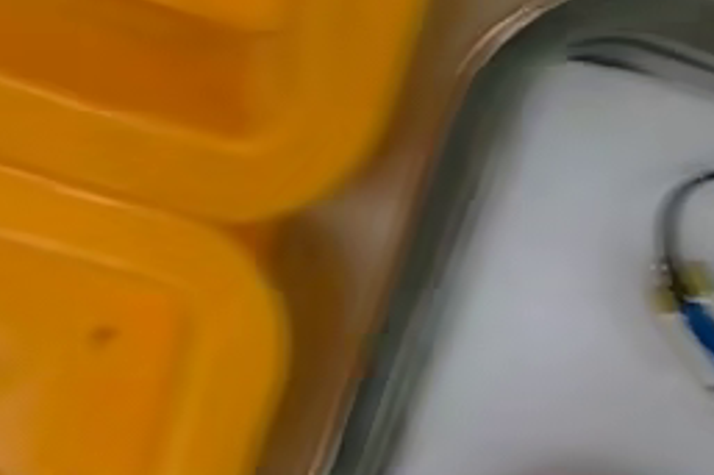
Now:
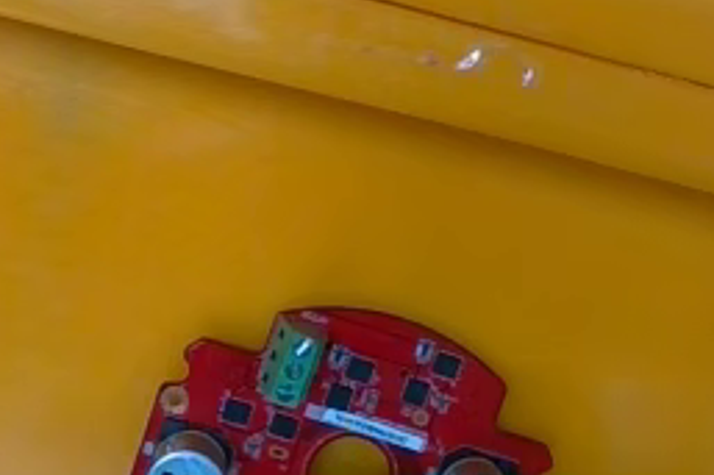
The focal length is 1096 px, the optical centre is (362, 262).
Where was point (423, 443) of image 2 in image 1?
out of view
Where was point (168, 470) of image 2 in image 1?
out of view
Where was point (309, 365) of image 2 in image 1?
out of view
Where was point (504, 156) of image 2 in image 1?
out of view
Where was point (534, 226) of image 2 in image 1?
out of view
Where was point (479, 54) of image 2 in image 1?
out of view
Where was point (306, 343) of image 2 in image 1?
out of view
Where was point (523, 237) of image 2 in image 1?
out of view
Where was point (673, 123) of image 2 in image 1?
out of view
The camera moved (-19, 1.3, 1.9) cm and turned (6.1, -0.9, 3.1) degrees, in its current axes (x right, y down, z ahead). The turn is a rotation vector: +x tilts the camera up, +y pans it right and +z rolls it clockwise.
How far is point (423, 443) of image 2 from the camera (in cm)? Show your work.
Match in image 1: out of view, so can't triangulate
Depth by eye ~ 24.4 cm
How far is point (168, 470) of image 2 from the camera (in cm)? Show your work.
Match in image 1: out of view, so can't triangulate
Depth by eye ~ 22.6 cm
